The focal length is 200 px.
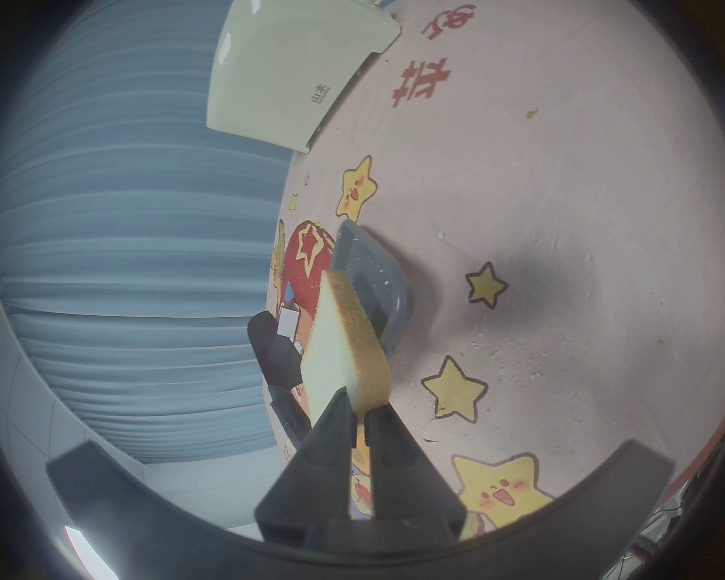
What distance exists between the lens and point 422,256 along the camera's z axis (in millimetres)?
107

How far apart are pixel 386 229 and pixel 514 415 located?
0.420ft

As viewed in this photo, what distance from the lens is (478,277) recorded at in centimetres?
8.2

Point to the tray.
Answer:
[377,272]

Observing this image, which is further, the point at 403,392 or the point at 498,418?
the point at 403,392

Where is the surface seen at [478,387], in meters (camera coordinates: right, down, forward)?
(0.055, 0.047, 0.079)

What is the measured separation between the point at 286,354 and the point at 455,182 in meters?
0.269

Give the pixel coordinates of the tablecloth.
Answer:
(603, 189)

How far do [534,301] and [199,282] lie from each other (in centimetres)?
111.9

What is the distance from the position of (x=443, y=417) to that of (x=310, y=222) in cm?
24.9

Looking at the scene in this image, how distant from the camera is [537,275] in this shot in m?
0.061

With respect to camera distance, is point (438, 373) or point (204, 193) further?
point (204, 193)

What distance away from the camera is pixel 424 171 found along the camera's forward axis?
103mm

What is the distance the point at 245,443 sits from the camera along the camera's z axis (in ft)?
6.634

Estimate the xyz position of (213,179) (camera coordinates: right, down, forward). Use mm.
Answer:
(-578, -425, 583)

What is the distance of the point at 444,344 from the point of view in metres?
0.096

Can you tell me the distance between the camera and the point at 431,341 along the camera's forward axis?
10.3cm

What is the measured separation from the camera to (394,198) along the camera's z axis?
124mm

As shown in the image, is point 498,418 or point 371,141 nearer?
point 498,418
